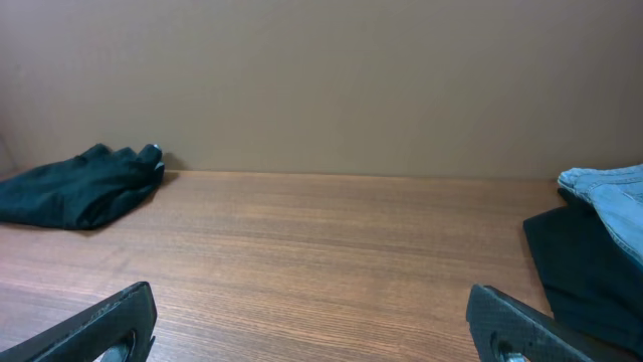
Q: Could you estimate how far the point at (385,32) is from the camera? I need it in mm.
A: 516 mm
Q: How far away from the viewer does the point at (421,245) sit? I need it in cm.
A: 42.4 cm
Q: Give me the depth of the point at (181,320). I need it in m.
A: 0.340 m
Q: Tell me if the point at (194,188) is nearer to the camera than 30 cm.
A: no
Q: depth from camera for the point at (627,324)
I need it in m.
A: 0.279 m
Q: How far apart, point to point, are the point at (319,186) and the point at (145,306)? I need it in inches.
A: 20.6 in
